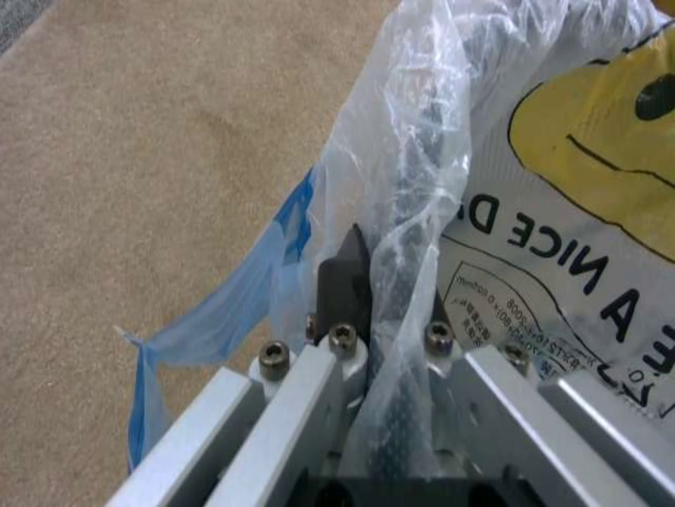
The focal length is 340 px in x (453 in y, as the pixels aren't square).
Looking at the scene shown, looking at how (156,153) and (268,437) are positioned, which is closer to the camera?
(268,437)

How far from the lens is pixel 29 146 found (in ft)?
1.266

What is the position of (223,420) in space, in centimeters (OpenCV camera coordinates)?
(-2.5, 2.7, 7.6)

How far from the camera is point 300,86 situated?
0.542m

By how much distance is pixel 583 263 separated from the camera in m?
0.199

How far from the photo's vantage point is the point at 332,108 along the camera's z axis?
21.70 inches

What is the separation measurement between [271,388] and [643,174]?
191 millimetres

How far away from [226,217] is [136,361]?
0.160m

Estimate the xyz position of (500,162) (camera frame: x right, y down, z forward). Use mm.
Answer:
(87, -38, 186)

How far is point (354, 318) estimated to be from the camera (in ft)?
0.363

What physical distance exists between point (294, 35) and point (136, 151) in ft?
0.950

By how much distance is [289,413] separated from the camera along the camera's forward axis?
75 millimetres

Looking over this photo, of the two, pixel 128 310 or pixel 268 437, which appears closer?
pixel 268 437

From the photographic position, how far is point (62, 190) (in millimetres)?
384

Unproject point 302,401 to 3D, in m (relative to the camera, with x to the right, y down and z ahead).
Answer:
(-0.008, 0.024, 0.078)

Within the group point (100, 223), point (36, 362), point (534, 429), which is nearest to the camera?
point (534, 429)

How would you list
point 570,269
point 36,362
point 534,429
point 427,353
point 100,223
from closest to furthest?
point 534,429
point 427,353
point 570,269
point 36,362
point 100,223

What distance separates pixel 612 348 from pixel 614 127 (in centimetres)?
10.1

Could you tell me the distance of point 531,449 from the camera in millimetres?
68

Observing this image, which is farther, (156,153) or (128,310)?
(156,153)

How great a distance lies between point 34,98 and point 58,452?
11.96 inches

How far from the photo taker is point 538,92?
15.9cm
